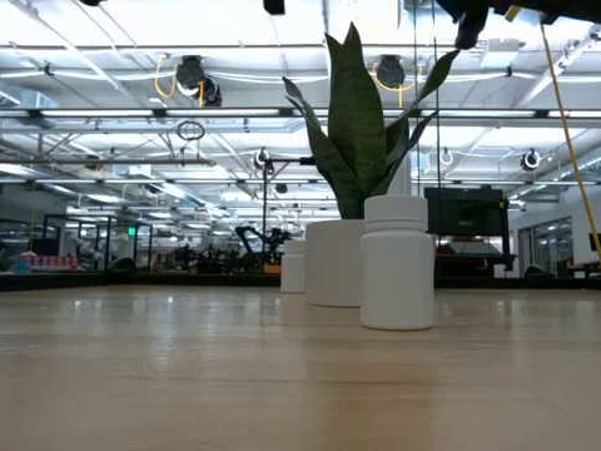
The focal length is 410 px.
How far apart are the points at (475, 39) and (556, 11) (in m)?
0.078
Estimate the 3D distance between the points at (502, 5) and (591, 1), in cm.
6.6
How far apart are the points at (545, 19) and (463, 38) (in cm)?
7.4
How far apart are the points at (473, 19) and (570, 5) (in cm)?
9.9
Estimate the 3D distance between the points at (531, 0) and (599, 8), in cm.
5.1
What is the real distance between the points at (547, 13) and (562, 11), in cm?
1.1
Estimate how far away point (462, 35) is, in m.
0.393
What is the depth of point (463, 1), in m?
0.372
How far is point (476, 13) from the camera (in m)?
0.396
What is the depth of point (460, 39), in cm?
40.0
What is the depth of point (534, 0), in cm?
33.2
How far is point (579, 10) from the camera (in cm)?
33.0
